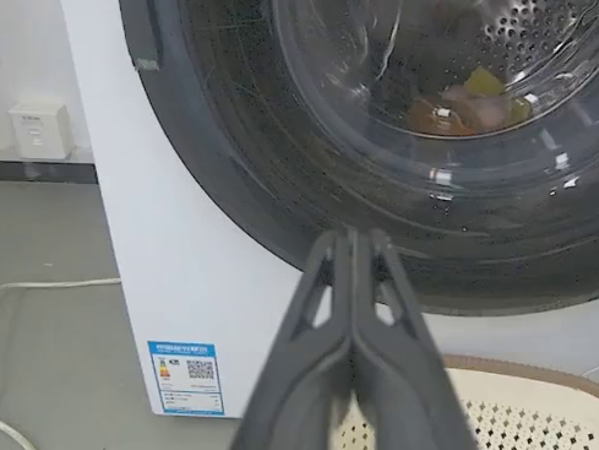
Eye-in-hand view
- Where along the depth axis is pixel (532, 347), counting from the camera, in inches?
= 22.2
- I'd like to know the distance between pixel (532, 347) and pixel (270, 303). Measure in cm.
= 25.5
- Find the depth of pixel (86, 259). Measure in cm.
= 99.3
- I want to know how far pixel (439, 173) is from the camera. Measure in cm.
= 49.3
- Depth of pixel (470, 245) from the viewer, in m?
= 0.468
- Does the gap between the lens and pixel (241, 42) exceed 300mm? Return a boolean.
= true
